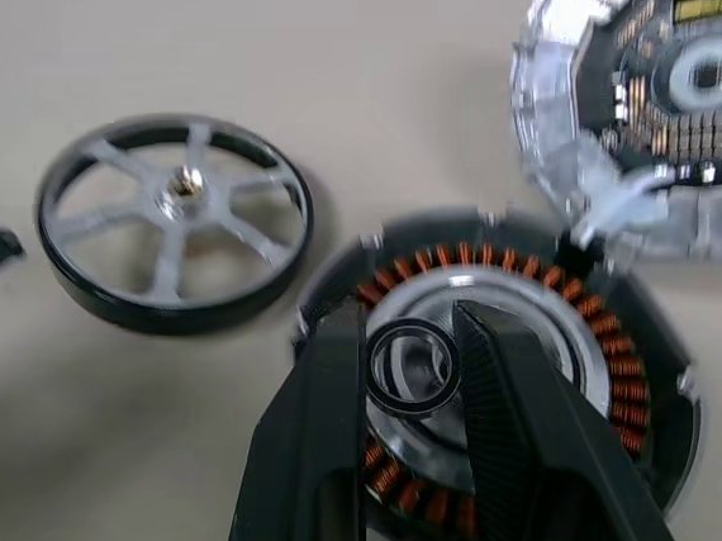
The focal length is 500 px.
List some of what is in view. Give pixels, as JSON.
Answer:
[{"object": "small dark metal ring", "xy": [414, 368]}]

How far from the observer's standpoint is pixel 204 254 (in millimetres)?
174

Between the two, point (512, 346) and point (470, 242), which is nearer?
point (512, 346)

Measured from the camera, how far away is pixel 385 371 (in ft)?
0.382

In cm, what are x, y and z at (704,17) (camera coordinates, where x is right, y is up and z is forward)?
(8.4, 6.2, 12.1)

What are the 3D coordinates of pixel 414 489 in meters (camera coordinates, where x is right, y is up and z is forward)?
(0.011, -0.045, 0.102)

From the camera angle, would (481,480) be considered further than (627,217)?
No

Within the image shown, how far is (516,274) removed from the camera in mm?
137

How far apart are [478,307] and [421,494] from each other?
0.134ft

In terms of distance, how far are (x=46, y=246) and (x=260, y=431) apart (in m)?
0.106

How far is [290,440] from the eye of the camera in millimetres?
62

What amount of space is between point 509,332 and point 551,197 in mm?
76

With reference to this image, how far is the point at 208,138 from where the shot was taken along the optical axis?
0.565 feet

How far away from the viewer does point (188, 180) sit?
15.6 cm

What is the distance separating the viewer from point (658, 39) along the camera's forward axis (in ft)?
0.415

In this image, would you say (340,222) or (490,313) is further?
(340,222)

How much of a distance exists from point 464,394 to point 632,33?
0.345ft

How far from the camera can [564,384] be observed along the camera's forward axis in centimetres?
6.8
